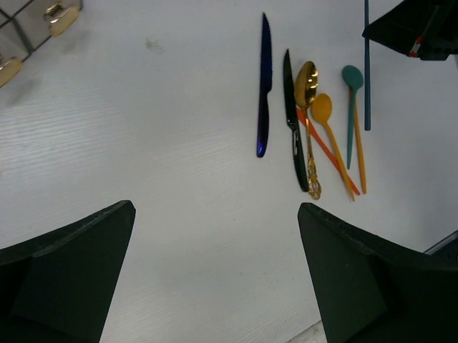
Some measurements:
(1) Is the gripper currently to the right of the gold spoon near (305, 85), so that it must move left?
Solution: No.
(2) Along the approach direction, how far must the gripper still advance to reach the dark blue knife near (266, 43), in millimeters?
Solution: Projected onto the approach axis, the distance from the fingertips to the dark blue knife near (266, 43) comes to 324 millimetres.
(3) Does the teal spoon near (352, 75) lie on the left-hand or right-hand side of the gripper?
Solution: Horizontally, the teal spoon near (352, 75) is offset from the gripper to the right.
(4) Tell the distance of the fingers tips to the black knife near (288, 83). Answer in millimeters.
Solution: From the end effector fingertips to the black knife near (288, 83) it is 318 millimetres.
